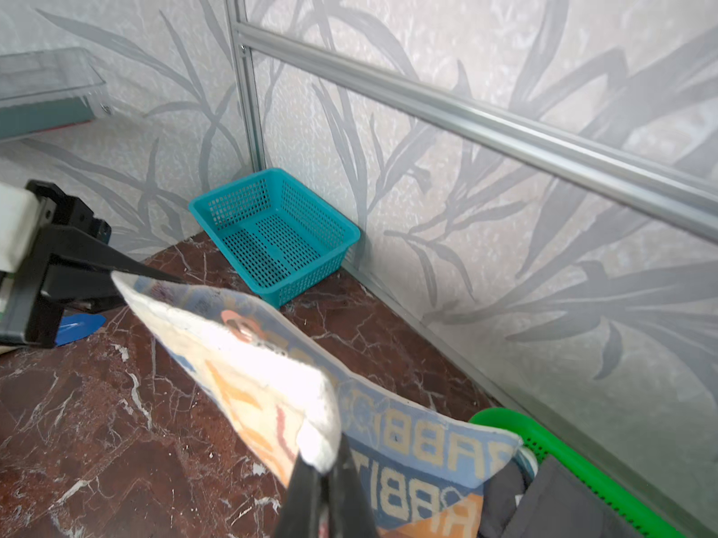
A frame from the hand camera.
Prompt: Depth of pixel [322, 155] from the viewer, in inches? A rough figure will do. Write numbers in words.
Response: twenty-six inches

Prompt: How far is the shovel at pixel [80, 324] from where the picture was taken, in inches? A rough figure will do. Write numbers in words.
Response: twenty-two inches

Prompt: Does the camera see pixel [199, 440] from a shorter distance than pixel [330, 280]? Reply YES or NO.
Response: YES

Prompt: In terms of distance to the camera, which is greater: pixel [583, 396] or pixel [653, 159]?
Response: pixel [583, 396]

Prompt: Compute the depth of pixel [510, 470] in camera coordinates. (in inches) A rough figure will do. Write numbers in words.
Response: sixteen inches

Prompt: What's the 3D distance the shovel at pixel [80, 324] to pixel [0, 61], in inches? A rough figure will do. Write numbers in words.
Response: seventeen inches

Prompt: What's the depth to pixel [0, 61], in inches? A rough figure will do. Write numbers in words.
Response: sixteen inches

Prompt: What distance is there between pixel [322, 155] and pixel [330, 280], in inches? A rough figure will do. Write numbers in words.
Response: ten inches

